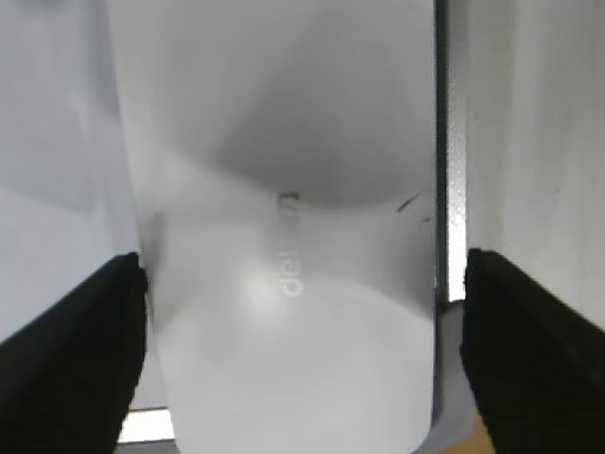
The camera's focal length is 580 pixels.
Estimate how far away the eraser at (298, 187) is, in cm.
11.4
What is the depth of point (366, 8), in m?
0.108
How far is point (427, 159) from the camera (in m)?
0.113
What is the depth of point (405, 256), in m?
0.119
